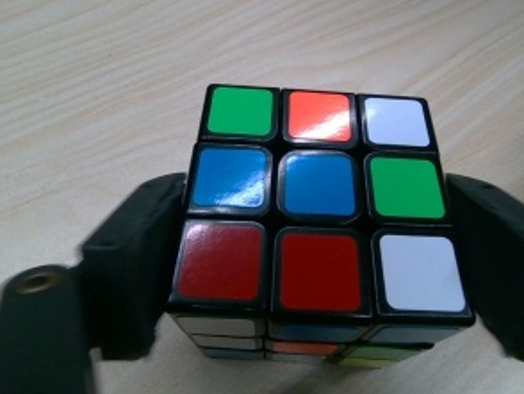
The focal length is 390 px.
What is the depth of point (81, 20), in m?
0.19
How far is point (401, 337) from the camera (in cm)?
7.3
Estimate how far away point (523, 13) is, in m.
0.21
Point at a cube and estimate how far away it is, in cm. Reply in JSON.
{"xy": [319, 280], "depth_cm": 6.7}
